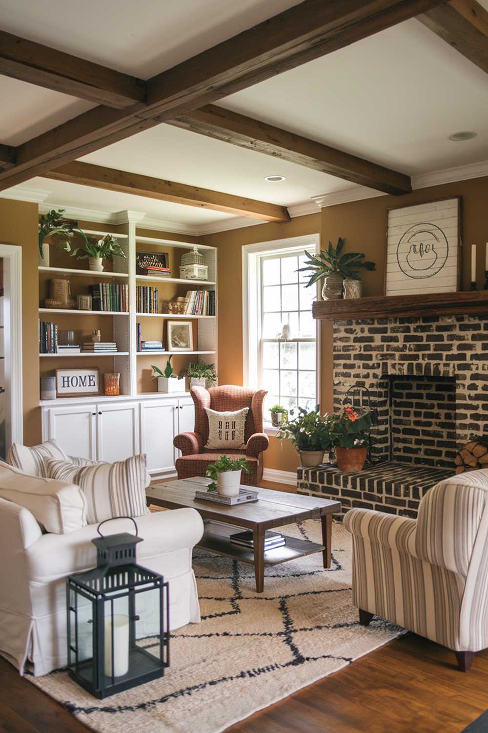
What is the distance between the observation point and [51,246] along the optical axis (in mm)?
6395

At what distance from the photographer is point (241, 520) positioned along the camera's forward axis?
3639mm

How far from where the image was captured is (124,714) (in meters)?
2.42

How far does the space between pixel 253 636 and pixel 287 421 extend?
2.80 metres

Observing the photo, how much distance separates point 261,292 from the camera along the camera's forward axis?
7043 millimetres

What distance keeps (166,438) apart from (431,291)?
3.15 m

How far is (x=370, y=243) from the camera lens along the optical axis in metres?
5.58

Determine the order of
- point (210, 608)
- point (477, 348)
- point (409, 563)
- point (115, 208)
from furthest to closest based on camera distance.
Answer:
1. point (115, 208)
2. point (477, 348)
3. point (210, 608)
4. point (409, 563)

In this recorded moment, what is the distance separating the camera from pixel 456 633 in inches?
107

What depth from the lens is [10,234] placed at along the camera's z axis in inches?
215

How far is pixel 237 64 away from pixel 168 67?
498 millimetres

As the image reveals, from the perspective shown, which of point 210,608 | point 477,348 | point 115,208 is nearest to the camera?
point 210,608

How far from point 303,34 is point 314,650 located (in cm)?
260

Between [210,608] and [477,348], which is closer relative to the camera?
[210,608]

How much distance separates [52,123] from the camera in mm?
3953

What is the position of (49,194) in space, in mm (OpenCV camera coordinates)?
(-1687, -1485, 5668)

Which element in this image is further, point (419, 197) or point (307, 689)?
point (419, 197)

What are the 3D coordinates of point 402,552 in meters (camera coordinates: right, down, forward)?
(0.71, 0.83, 2.93)

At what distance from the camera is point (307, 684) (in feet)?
8.70

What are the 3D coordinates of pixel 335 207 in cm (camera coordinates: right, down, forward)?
(82, -142, 584)

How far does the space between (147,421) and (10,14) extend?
4.45m

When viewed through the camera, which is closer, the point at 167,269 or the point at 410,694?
the point at 410,694

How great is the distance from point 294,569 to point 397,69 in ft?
9.57
